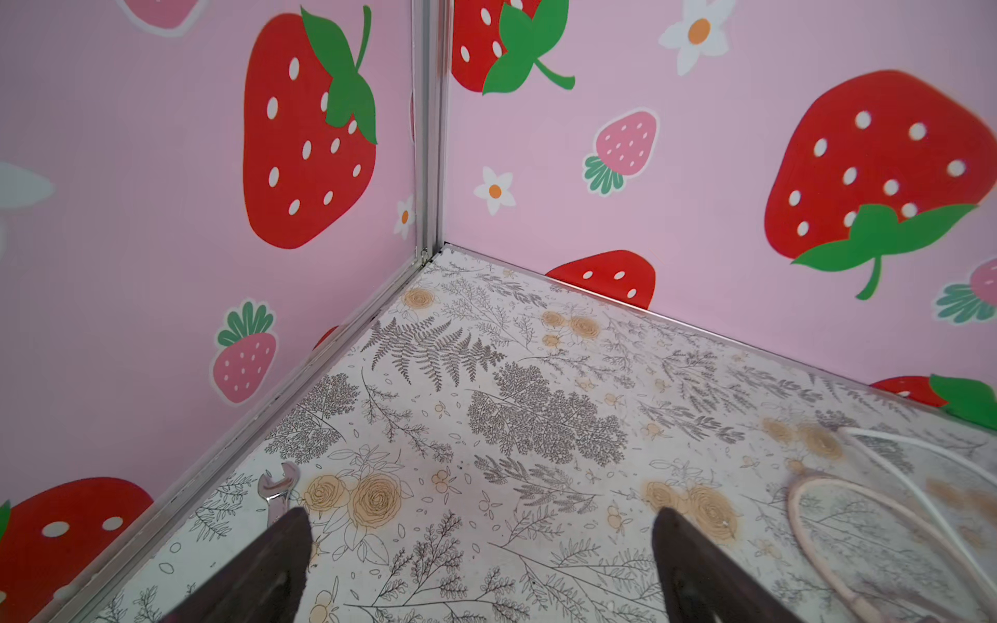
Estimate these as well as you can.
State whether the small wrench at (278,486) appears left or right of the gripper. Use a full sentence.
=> To reach the small wrench at (278,486), the hand has to go left.
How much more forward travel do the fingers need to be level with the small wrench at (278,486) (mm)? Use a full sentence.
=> Depth-wise, along the approach, the small wrench at (278,486) lies in front of the fingers by 129 mm.
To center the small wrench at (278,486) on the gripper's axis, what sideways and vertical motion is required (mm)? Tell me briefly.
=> It's 157 mm to the left and 137 mm down.
